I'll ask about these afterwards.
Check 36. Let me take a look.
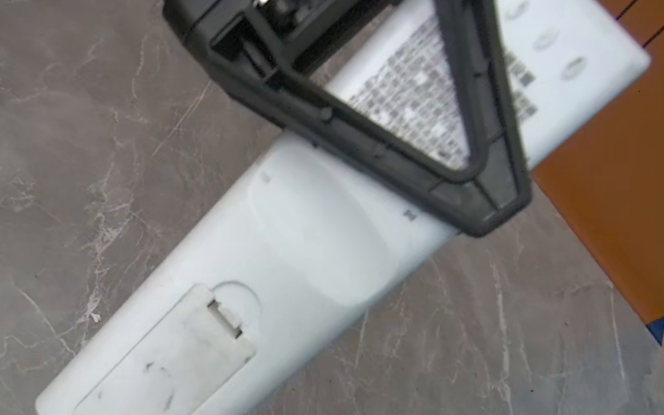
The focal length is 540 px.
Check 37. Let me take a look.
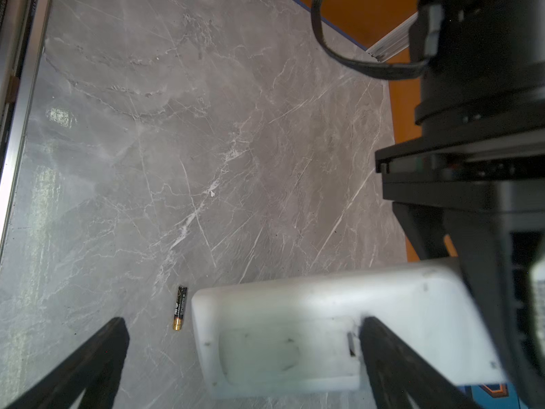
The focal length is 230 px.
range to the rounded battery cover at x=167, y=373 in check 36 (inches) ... 6
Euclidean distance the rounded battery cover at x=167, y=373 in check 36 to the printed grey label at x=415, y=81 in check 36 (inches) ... 4
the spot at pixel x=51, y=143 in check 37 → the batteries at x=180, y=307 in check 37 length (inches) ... 8
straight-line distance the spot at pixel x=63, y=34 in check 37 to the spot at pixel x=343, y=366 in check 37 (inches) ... 15
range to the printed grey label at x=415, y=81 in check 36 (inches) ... 6
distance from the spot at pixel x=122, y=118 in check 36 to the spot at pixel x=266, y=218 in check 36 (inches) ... 15
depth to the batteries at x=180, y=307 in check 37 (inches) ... 10
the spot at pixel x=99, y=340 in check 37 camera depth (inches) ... 3
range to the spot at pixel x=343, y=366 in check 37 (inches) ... 4
